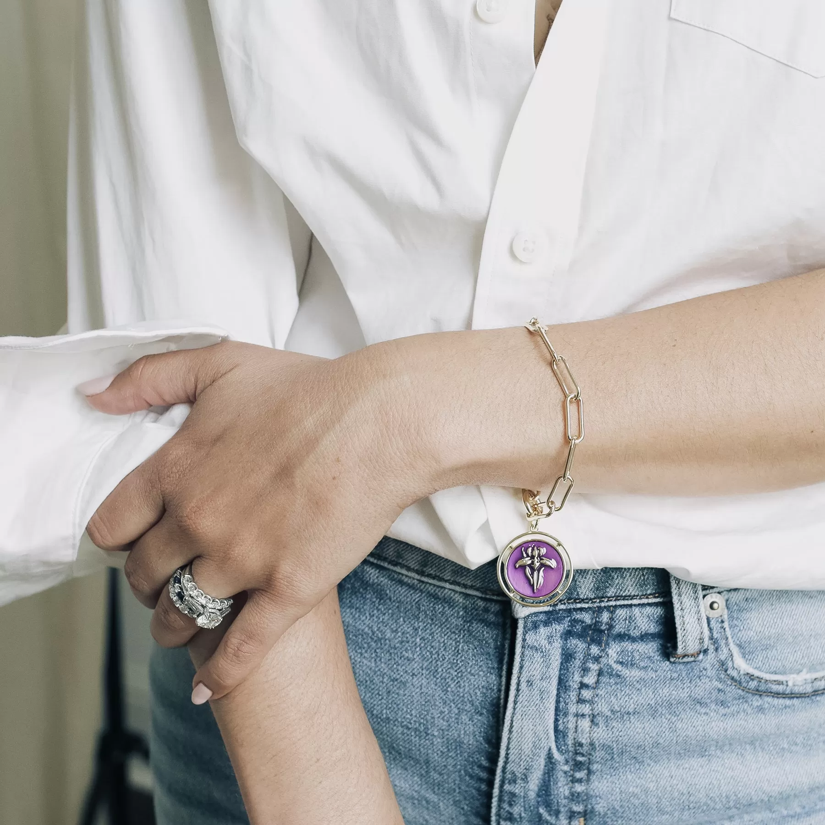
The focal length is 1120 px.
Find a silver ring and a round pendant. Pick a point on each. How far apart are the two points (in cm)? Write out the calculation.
Silver ring: at (196, 600), depth ≈ 33.2 cm
Round pendant: at (535, 569), depth ≈ 33.4 cm
Gap in the image plane ≈ 10.1 cm
Depth gap = 33.4 - 33.2 = 0.2 cm
Total distance = √(gap in the image plane² + depth gap²) = √(10.1² + 0.2²) = 10.1 cm
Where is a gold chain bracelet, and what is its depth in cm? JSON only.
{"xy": [535, 548], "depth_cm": 33.5}
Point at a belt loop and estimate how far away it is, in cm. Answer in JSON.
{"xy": [688, 620], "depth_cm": 34.5}
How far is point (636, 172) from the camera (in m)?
0.329
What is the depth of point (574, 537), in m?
0.339
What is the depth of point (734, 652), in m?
0.349
